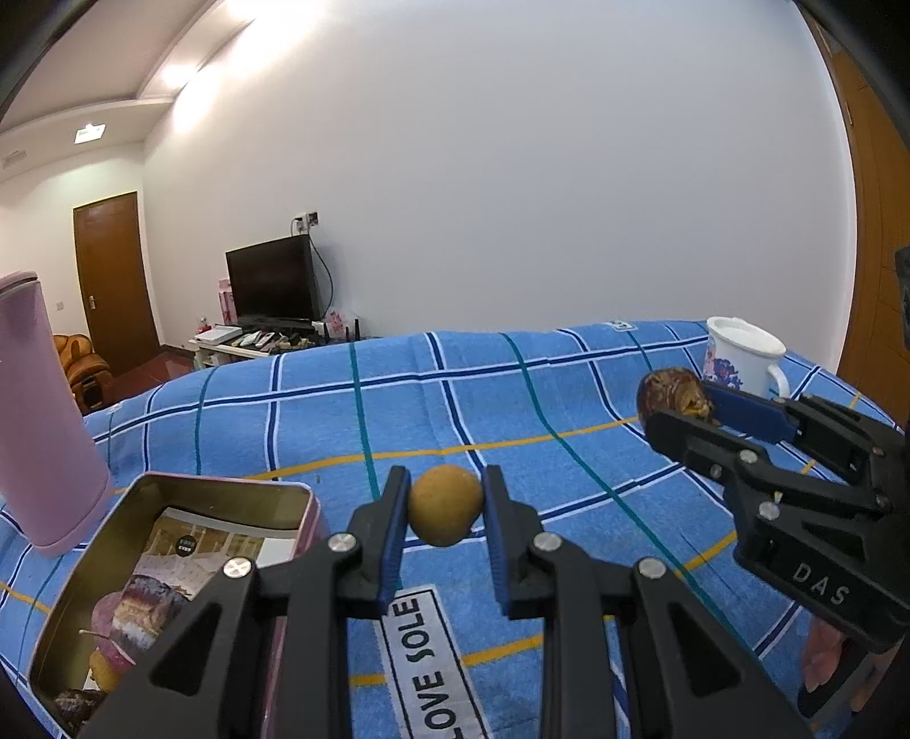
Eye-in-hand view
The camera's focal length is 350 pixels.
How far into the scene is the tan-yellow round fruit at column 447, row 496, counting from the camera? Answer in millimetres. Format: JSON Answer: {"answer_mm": 102}
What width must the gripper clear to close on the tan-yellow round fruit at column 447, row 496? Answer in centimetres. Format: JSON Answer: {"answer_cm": 2.2}
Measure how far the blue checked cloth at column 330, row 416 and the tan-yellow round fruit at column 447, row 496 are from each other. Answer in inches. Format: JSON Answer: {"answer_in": 7.9}
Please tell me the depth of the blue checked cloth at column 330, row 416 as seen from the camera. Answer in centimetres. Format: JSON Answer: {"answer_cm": 27.7}
